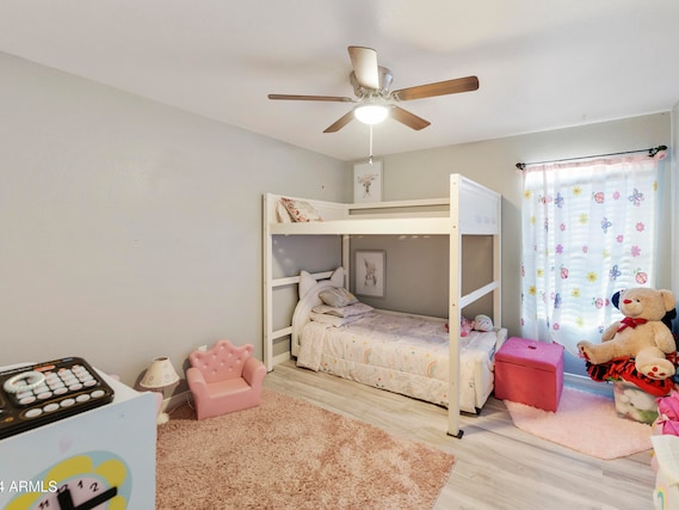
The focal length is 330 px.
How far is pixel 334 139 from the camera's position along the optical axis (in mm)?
3302

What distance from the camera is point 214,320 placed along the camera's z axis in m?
2.87

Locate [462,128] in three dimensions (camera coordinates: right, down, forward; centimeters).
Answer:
(110, -113, 292)

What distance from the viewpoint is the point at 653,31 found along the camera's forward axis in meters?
1.53

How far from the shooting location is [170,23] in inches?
62.0

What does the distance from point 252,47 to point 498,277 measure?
2.75 metres

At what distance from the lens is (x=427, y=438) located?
217cm

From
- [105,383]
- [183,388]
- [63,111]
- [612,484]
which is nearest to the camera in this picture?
[105,383]

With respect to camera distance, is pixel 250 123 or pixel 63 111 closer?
pixel 63 111

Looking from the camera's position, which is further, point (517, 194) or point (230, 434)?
point (517, 194)

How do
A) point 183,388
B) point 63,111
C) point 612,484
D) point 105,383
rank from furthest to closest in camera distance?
point 183,388 → point 63,111 → point 612,484 → point 105,383

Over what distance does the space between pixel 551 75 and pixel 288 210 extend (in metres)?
2.29

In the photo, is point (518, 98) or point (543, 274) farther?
point (543, 274)

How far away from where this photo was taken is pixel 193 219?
270 cm

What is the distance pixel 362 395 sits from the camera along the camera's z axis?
2.76 m

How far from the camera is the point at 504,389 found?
2619 millimetres

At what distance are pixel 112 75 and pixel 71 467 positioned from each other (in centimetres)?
215

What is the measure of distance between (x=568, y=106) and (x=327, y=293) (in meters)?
2.70

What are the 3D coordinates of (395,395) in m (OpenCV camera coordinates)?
(0.47, 1.17, 2.75)

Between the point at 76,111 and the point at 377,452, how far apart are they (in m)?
2.77

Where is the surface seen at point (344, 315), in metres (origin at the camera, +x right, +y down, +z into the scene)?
(0.06, 0.63, 3.43)

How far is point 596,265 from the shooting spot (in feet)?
8.85

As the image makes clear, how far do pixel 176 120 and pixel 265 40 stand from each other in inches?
48.7
